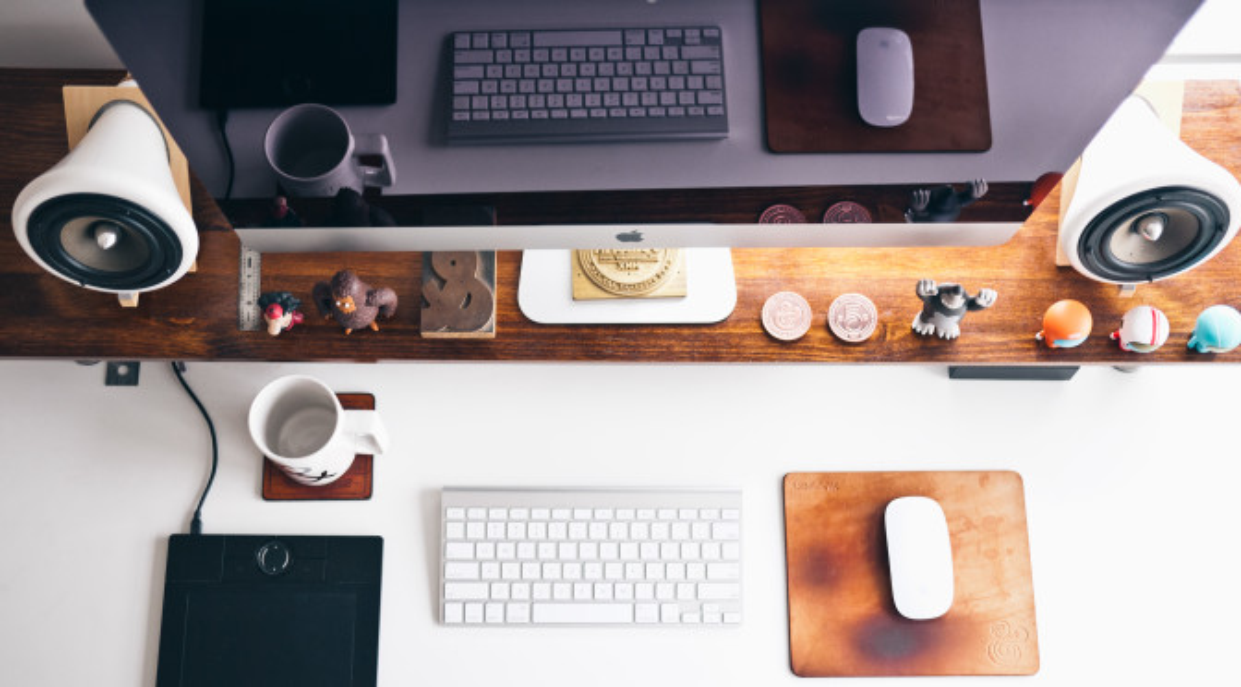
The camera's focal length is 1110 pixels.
- So how long's the white keyboard at pixel column 591, row 556?
- That's around 268 mm.
- What's the physical length of the white ceramic mug at pixel column 311, row 429?
- Probably 123 mm.
- how long is the monitor stand at pixel column 647, row 311
- Looks like 190 mm.
- If you measured straight from the monitor stand at pixel column 647, row 311 to the white ceramic mug at pixel column 311, row 429 with a ruler, what would you get?
- Around 326 mm, point to point.
- How far is the white ceramic mug at pixel column 311, row 429 from where the picture was taken?
- Somewhere near 1007 mm.
